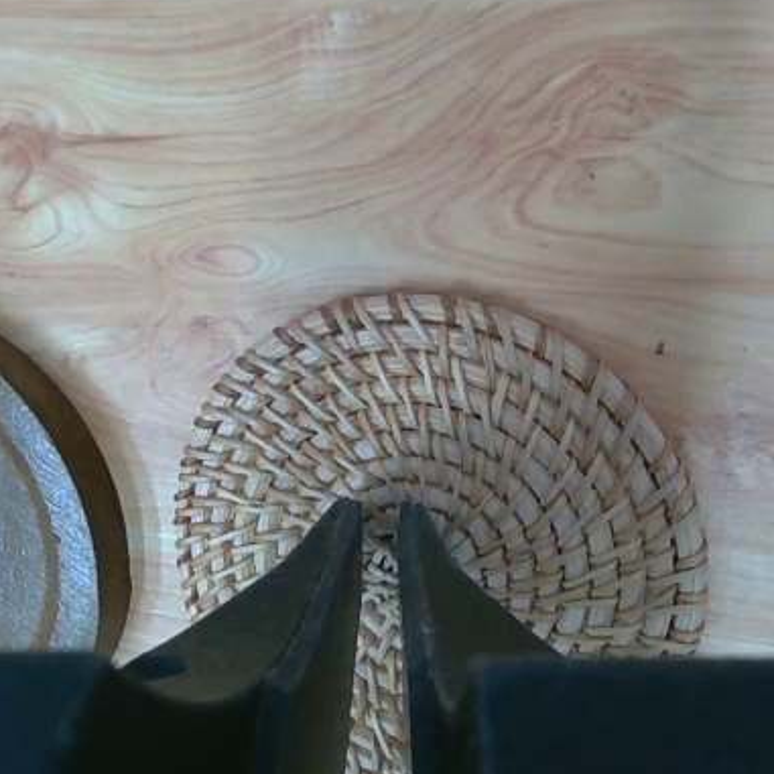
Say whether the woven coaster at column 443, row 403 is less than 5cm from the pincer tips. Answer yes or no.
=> Yes.
